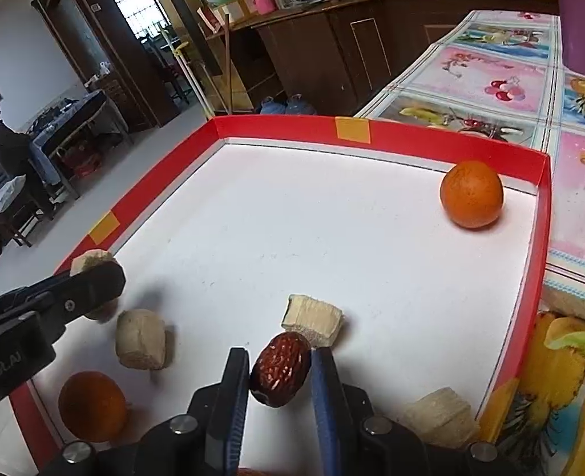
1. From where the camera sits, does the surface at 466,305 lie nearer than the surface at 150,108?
yes
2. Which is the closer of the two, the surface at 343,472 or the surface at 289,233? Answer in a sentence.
Looking at the surface at 343,472 and the surface at 289,233, the camera sits closer to the surface at 343,472.
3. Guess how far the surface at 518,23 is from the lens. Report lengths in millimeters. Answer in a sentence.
The camera sees the surface at 518,23 at a depth of 374 millimetres.
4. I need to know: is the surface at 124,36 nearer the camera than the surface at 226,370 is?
no
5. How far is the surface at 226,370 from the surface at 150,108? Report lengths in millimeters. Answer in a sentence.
In the real scene, the surface at 226,370 and the surface at 150,108 are separated by 3843 millimetres, point to point.
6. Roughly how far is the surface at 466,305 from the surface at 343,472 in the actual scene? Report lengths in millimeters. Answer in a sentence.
The actual distance between the surface at 466,305 and the surface at 343,472 is close to 101 millimetres.
